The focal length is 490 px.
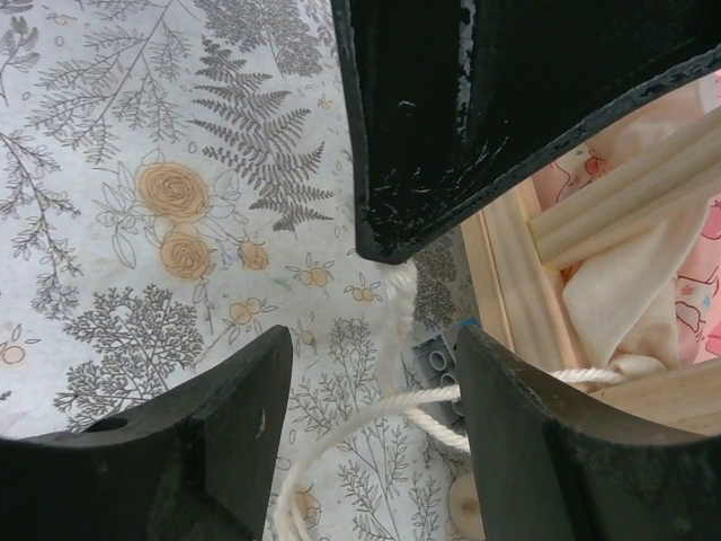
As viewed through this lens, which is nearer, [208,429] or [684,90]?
[208,429]

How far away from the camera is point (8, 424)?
0.630ft

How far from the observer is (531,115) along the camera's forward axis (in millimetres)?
92

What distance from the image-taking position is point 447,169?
4.09 inches

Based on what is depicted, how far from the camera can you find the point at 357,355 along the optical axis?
30.0 centimetres

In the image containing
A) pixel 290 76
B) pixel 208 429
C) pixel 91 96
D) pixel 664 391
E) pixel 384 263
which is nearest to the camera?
pixel 208 429

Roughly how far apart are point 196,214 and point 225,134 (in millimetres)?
68

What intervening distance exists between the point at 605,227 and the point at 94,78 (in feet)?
0.929

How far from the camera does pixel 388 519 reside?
0.263 metres

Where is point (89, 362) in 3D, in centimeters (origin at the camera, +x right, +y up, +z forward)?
(-12.0, -4.1, 21.7)

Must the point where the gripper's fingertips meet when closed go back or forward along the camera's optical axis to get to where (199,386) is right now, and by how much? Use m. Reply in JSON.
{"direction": "back", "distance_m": 0.053}

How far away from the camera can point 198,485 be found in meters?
0.074

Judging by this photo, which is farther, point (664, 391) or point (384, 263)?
point (664, 391)

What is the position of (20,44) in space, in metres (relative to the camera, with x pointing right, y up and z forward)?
(-0.182, 0.121, 0.266)

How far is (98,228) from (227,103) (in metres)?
0.132

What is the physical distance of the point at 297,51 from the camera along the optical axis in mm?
400

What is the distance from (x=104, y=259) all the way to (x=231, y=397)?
0.599 feet

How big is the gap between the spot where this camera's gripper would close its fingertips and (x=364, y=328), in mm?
164

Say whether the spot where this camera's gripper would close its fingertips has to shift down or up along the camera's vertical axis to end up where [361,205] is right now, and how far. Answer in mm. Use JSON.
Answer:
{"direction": "up", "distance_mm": 35}

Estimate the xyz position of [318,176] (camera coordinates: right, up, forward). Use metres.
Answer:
(-0.030, 0.067, 0.350)

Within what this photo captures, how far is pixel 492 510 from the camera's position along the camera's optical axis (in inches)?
4.03

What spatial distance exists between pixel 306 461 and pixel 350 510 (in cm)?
3.8

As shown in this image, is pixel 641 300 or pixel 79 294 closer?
pixel 641 300

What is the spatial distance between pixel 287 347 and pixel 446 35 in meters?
0.093

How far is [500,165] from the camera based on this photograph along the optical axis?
0.099 metres

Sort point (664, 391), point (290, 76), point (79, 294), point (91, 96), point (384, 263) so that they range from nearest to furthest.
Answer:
point (384, 263) < point (664, 391) < point (79, 294) < point (91, 96) < point (290, 76)

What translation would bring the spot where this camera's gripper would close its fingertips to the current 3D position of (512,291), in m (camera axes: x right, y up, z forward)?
(0.070, 0.010, 0.087)
